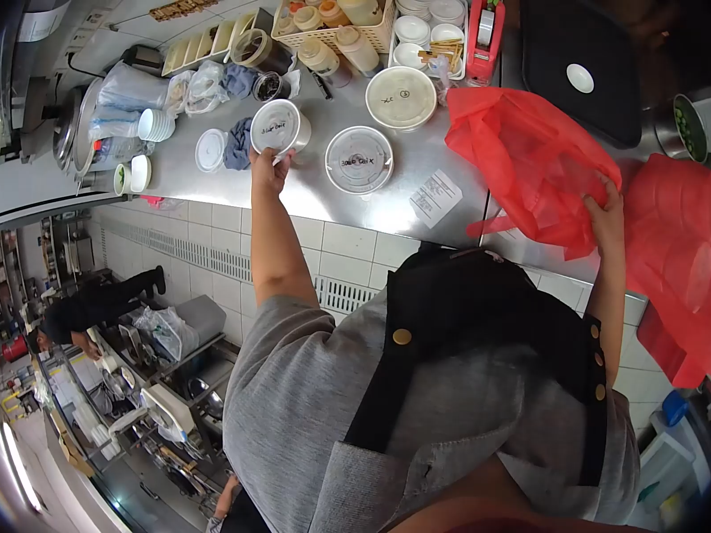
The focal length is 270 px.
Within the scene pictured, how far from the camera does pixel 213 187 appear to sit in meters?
0.744

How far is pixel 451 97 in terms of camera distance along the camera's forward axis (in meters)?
0.402

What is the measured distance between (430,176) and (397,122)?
0.138 metres

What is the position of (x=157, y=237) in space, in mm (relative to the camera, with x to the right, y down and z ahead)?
(-1870, -280, 2079)

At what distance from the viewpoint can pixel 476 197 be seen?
52.1 centimetres

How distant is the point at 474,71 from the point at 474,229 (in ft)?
1.116

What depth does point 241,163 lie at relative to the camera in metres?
0.641

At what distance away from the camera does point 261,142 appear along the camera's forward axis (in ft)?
1.810

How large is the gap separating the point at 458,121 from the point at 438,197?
18.0 centimetres

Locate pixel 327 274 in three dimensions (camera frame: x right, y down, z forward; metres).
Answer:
(-0.163, 0.048, 1.580)

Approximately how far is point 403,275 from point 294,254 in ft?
0.744

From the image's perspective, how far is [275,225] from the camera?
18.15 inches

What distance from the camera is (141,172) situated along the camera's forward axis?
2.592ft

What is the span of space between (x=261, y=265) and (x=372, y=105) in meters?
0.363

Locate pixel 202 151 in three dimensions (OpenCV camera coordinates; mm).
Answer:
(-470, -357, 695)

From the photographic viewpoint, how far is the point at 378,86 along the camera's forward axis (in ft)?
1.478

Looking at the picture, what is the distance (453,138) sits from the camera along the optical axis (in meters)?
0.439

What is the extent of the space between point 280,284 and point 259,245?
0.291 feet
